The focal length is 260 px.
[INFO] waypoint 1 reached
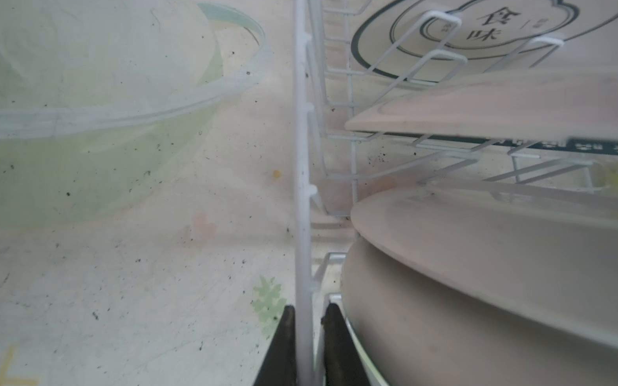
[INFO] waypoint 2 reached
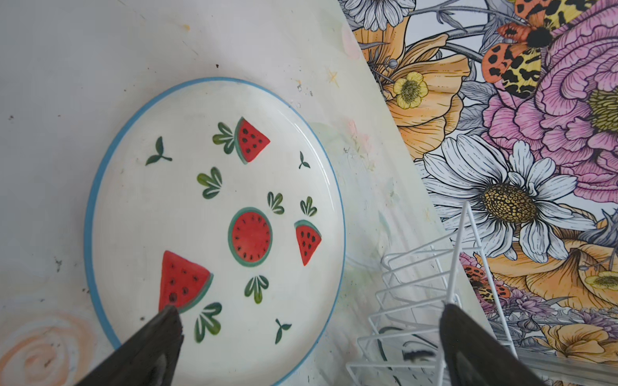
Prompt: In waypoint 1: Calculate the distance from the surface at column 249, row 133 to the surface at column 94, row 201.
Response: It's about 10.4 cm.

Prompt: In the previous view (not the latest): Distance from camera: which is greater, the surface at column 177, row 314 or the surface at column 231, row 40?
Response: The surface at column 231, row 40, I'd say.

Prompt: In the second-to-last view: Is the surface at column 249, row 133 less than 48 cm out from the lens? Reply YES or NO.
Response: YES

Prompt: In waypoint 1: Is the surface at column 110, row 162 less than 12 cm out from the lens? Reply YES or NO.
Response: NO

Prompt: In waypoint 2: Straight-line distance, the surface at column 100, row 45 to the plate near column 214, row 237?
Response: approx 13.0 cm

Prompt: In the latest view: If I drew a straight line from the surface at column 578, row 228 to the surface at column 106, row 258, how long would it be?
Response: ~70.3 cm

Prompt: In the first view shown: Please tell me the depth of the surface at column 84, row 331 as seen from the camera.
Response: The camera is 15.7 cm from the surface at column 84, row 331.

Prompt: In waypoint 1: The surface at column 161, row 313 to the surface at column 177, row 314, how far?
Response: About 0.9 cm apart.

